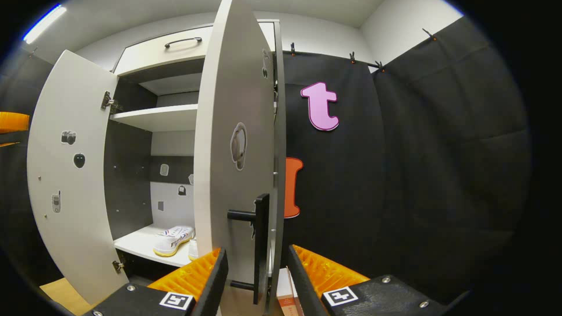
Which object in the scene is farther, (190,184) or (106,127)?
(190,184)

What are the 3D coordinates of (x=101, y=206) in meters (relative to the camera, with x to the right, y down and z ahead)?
(-0.498, 0.156, 0.319)

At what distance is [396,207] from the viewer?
773mm

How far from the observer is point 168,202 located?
2.052 ft

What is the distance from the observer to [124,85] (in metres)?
0.41

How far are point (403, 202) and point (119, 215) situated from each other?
1.18m

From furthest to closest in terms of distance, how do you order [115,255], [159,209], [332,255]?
1. [332,255]
2. [159,209]
3. [115,255]

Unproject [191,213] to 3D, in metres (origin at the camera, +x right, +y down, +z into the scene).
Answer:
(-0.342, 0.250, 0.636)

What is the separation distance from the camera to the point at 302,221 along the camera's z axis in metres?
0.77

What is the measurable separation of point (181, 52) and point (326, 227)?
93.2 cm

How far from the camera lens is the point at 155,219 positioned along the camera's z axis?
61.3 cm

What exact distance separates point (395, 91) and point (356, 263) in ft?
3.48

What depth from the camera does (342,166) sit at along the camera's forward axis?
32.22 inches

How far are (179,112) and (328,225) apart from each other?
776 mm

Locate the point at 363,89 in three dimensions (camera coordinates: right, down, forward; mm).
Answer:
(465, -419, 894)

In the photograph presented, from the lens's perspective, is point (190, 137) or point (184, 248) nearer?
point (184, 248)

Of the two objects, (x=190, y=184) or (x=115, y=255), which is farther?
(x=190, y=184)

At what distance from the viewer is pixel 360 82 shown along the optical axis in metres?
0.90

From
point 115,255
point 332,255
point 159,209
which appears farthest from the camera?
point 332,255

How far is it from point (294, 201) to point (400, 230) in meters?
0.58

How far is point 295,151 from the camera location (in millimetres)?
797

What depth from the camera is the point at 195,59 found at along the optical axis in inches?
15.67

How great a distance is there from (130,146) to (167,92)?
0.954ft
